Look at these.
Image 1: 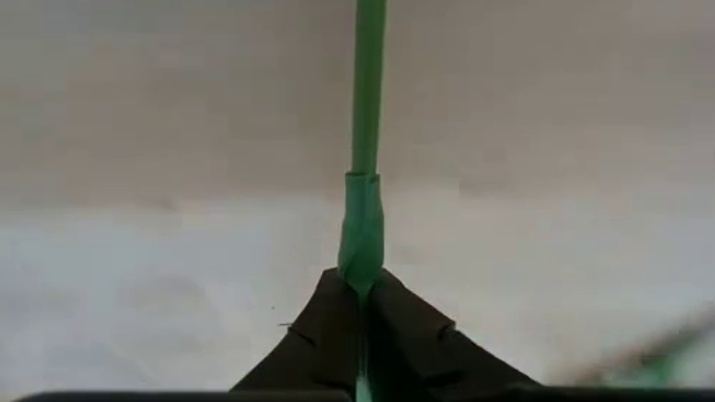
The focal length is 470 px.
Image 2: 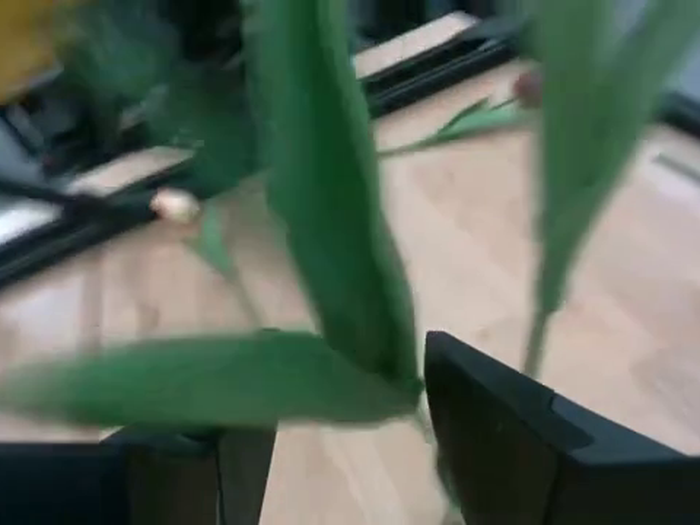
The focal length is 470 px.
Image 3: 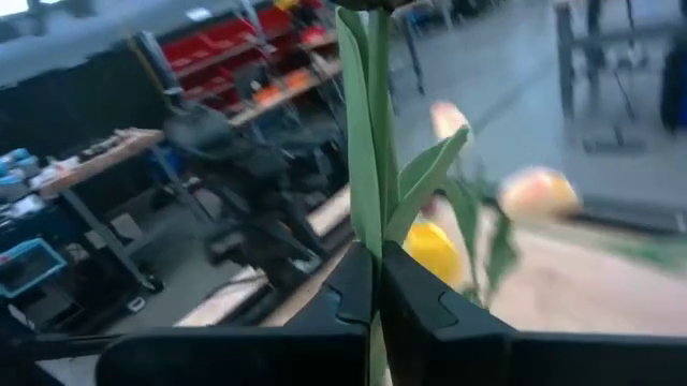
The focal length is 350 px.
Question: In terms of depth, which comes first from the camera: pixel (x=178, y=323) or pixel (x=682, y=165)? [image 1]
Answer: Weighing pixel (x=178, y=323) against pixel (x=682, y=165) for camera distance, the nearer is pixel (x=682, y=165).

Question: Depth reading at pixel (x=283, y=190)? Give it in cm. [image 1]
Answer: Pixel (x=283, y=190) has a depth from the camera of 14.5 centimeters.

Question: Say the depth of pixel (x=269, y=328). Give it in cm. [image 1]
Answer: From the lens, pixel (x=269, y=328) is about 22.3 centimeters away.

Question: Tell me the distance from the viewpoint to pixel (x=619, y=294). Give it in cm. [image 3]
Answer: Pixel (x=619, y=294) has a depth from the camera of 45.7 centimeters.

